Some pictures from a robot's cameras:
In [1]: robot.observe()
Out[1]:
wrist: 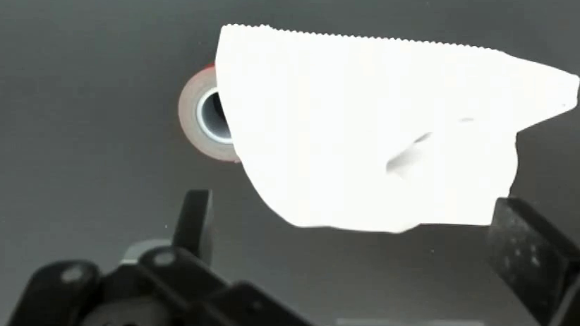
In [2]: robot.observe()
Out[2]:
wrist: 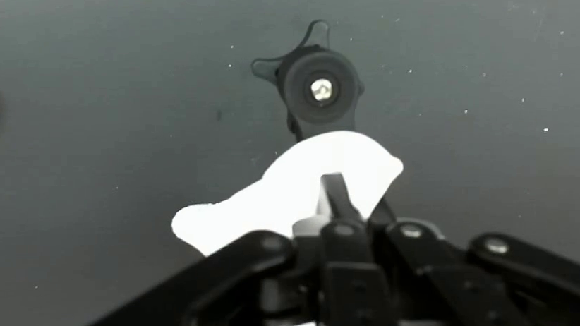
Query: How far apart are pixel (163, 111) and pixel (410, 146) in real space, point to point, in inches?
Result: 7.7 inches
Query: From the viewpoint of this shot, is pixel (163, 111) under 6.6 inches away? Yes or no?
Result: no
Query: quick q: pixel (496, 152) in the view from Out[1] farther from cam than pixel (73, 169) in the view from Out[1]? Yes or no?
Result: no
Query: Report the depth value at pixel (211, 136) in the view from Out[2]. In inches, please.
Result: 15.7 inches
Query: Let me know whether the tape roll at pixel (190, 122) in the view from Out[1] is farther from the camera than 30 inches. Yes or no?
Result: no
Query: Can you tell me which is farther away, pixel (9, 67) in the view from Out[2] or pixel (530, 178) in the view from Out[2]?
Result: pixel (530, 178) in the view from Out[2]
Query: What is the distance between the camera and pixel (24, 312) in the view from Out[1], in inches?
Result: 3.6 inches
